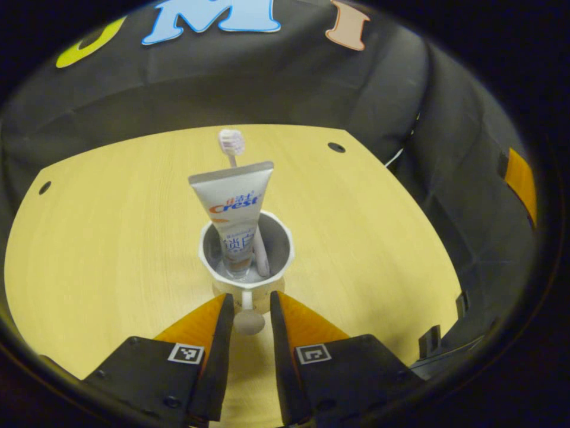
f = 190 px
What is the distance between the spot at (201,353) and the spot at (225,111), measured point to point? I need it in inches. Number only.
23.4
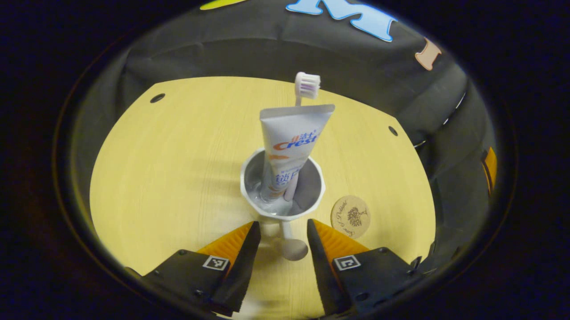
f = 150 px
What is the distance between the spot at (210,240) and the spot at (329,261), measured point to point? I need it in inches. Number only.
7.3
